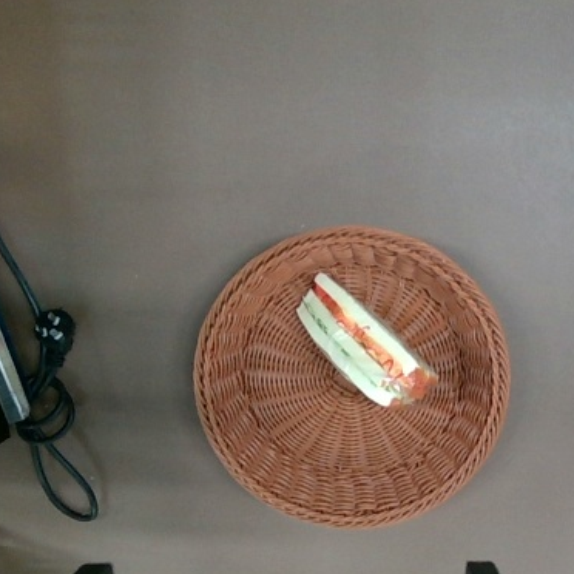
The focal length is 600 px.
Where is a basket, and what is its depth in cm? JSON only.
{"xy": [256, 454], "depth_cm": 60.0}
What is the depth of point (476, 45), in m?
0.53
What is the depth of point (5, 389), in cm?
50.5
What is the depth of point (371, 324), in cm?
50.5
